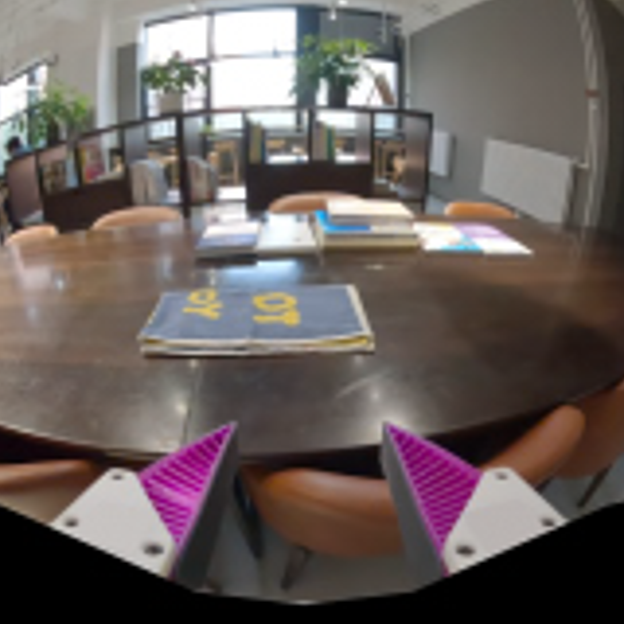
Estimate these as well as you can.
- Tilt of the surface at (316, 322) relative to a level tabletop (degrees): 1
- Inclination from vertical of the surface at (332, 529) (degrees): 11
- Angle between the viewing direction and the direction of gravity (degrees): 58
